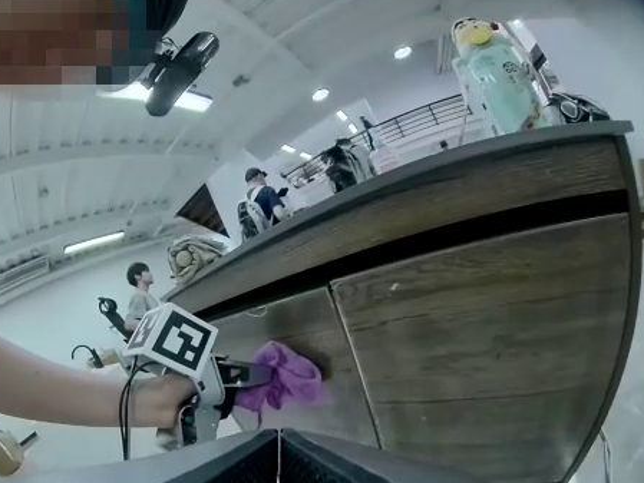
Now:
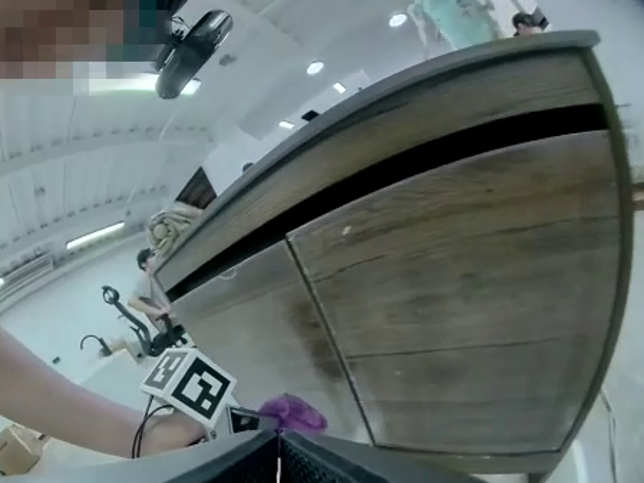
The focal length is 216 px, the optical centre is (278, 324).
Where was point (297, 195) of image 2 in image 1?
[348, 247]
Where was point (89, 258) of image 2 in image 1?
[86, 264]
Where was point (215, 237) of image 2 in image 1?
[248, 275]
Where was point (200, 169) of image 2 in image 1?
[203, 186]
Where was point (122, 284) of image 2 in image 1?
[118, 295]
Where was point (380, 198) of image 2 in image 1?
[431, 261]
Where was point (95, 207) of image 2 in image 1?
[97, 215]
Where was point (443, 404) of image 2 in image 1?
[460, 444]
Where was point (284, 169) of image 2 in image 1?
[338, 220]
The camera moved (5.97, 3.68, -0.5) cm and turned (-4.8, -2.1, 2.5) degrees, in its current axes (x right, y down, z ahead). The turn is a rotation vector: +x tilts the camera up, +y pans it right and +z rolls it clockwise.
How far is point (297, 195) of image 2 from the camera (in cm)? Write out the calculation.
In image 1: (348, 247)
Lens distortion: too large to triangulate
Estimated depth ≈ 22.0 cm
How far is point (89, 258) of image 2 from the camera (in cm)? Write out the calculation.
In image 1: (86, 264)
Lens distortion: too large to triangulate
Estimated depth ≈ 362.5 cm
